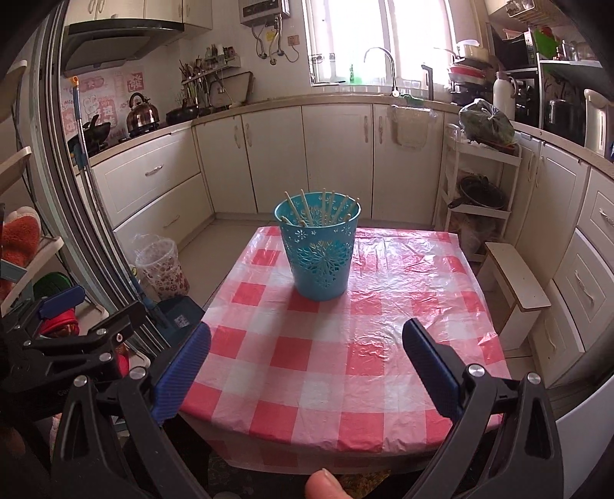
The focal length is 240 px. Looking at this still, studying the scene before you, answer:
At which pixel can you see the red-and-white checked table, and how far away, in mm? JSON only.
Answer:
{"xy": [338, 346], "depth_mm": 342}

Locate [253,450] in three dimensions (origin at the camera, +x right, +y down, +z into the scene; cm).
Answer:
(-8.0, 29.0, 25.7)

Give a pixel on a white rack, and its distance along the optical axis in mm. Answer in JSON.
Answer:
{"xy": [484, 210], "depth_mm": 876}

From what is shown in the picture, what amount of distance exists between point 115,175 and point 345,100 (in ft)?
3.995

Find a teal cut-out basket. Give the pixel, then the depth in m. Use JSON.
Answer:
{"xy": [320, 244], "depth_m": 0.339}

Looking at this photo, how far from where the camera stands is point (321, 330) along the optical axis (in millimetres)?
369

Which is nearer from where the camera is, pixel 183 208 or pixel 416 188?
pixel 416 188

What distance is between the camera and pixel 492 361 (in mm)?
253

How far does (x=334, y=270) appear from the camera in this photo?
1.244ft

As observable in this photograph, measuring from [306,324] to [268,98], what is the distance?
180.2cm

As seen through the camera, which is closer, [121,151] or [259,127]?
[121,151]

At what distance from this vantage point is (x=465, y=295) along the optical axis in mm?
383

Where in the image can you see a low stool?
(514, 284)

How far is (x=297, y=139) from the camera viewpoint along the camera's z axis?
1201 mm

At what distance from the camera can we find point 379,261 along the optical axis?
49.9 centimetres

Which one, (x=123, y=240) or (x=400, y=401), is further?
(x=123, y=240)

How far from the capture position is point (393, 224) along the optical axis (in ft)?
4.464

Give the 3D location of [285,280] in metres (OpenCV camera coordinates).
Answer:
(-0.043, 0.048, 0.473)

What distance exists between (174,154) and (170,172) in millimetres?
121

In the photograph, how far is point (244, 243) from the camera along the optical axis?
4.681 ft

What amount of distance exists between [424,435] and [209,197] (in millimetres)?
1754
